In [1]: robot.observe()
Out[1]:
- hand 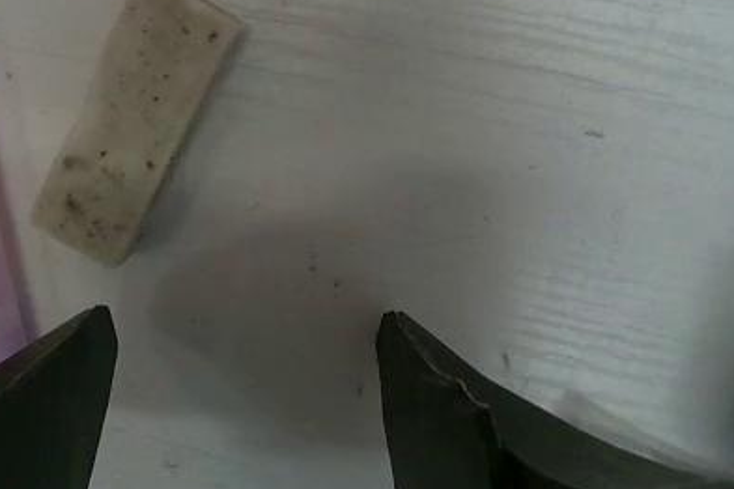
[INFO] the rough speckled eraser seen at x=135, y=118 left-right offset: left: 2.0 cm
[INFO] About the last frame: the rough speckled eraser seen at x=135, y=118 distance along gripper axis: 2.3 cm
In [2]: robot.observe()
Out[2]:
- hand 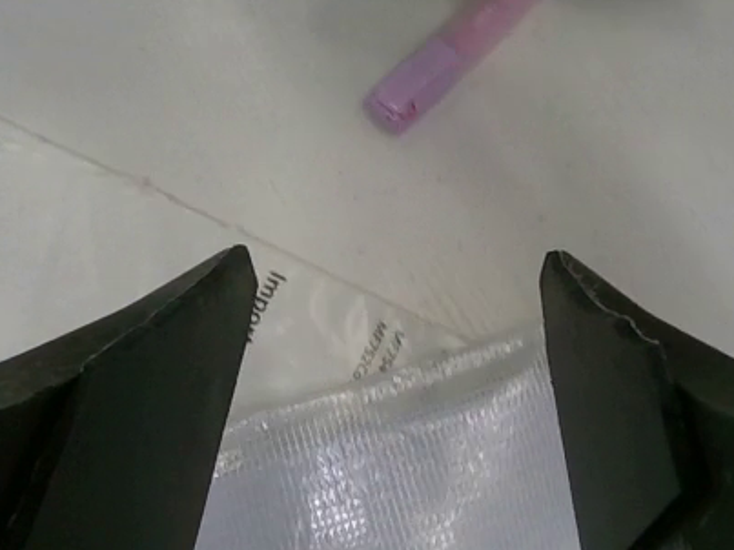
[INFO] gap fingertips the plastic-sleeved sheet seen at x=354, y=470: 14.1 cm
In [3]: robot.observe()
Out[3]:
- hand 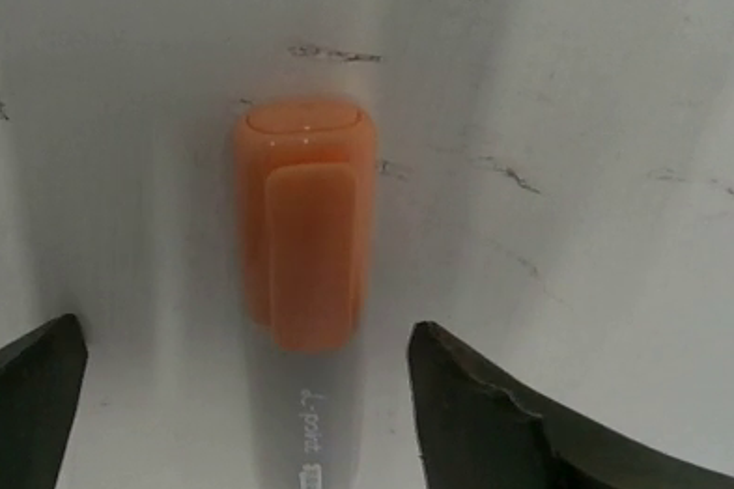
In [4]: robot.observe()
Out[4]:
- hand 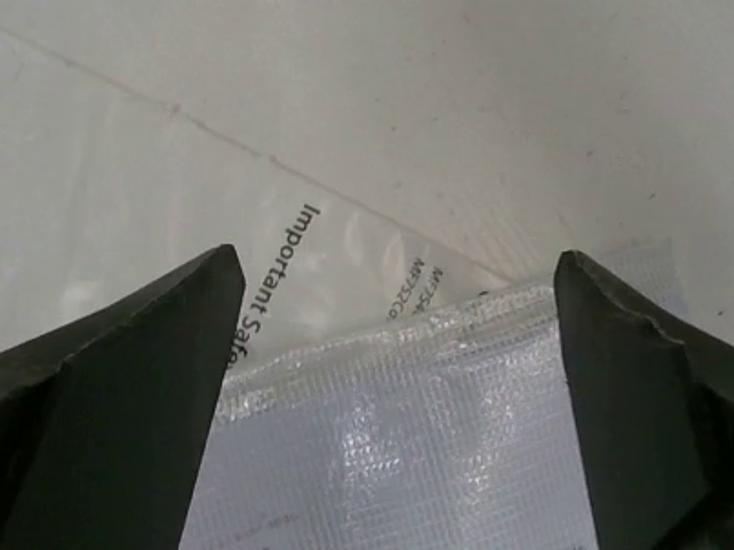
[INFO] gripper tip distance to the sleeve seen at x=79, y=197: 19.1 cm
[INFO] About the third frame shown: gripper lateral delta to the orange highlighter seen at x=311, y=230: right: 1.2 cm
